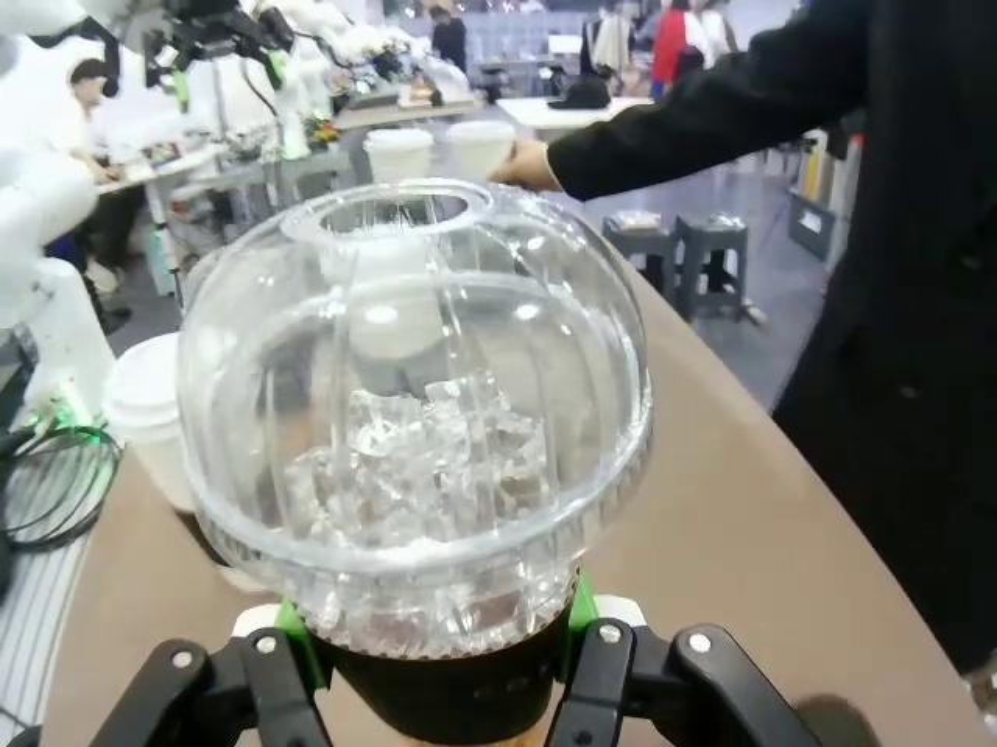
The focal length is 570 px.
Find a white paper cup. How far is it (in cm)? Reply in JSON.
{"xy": [479, 143], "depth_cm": 67.1}
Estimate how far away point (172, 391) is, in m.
0.24
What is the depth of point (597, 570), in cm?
35.0
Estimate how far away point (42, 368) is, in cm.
65.3
